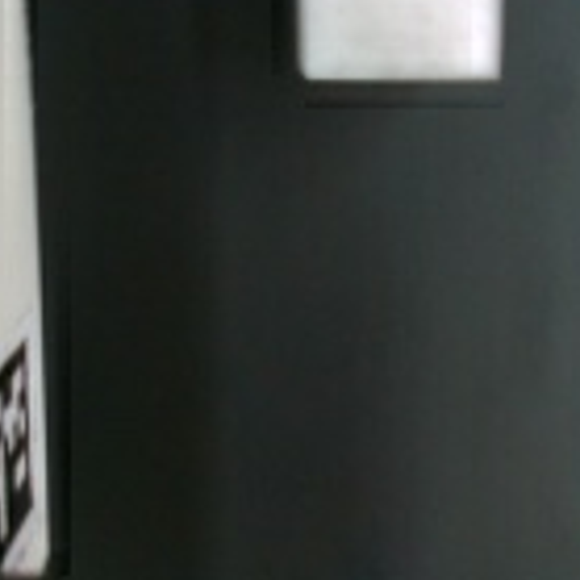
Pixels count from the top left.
[request] Distance, the surface at (x=98, y=110) to the surface at (x=244, y=31) (centimeters)? Roughly is fine.
[reply] approx 3 cm
[request] Distance, the surface at (x=227, y=206) to the surface at (x=202, y=515) (centimeters)? Roughly is fine.
[reply] approx 4 cm
[request] Distance, the surface at (x=260, y=185) to the surface at (x=315, y=540) (centimeters)? Roughly is fine.
[reply] approx 4 cm
[request] Range to the surface at (x=244, y=31) (centimeters)? Roughly is fine.
[reply] It's 13 cm away.
[request] In this picture, how far from the camera is the surface at (x=227, y=206) (centimeters)? Roughly is fine.
[reply] About 13 cm from the camera.
[request] quick q: the surface at (x=511, y=294) under 9 cm from the cam? Answer yes or no.
[reply] No.
[request] Does the surface at (x=202, y=515) lie beyond 30 cm of the camera? Answer yes or no.
[reply] No.
